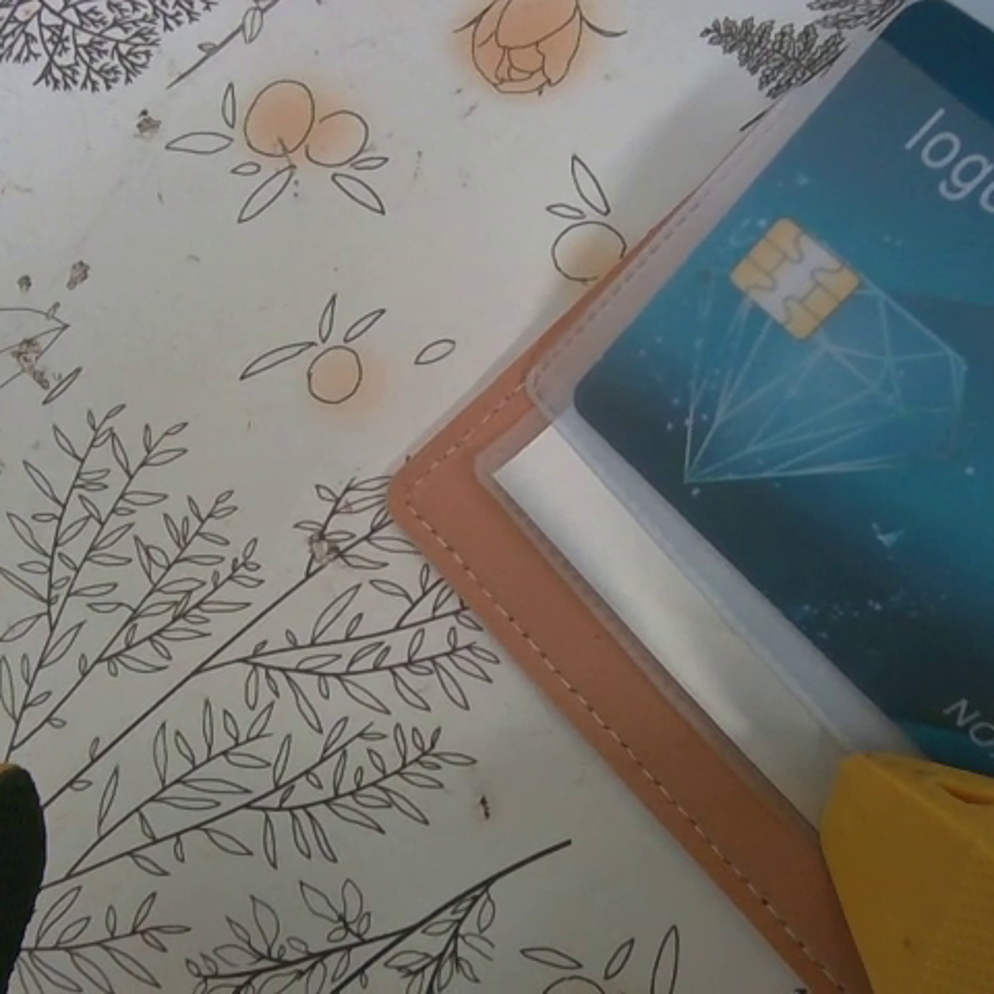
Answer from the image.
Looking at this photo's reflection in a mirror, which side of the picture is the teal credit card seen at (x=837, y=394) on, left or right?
Left
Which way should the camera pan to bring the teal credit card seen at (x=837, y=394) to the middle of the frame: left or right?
Right
